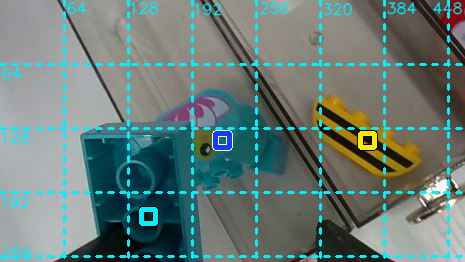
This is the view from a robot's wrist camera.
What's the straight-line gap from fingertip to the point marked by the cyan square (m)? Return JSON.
{"value_m": 0.029}
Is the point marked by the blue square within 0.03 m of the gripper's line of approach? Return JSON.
{"value": true}
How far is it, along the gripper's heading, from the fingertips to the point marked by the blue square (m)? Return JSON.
{"value_m": 0.062}
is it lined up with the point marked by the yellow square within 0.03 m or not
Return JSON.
{"value": false}
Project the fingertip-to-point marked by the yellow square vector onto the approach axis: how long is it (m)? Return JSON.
{"value_m": 0.067}
